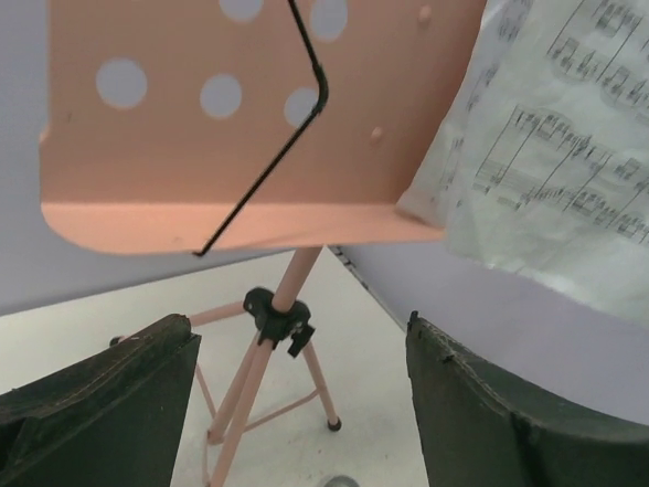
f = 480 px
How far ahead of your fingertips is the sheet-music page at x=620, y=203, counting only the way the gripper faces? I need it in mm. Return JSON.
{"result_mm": 64}
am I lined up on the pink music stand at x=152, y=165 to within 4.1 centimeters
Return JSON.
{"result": false}
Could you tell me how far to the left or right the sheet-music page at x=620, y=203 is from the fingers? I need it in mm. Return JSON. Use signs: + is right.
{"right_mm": 130}
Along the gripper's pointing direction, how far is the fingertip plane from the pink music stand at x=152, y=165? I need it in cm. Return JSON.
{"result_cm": 9.6}
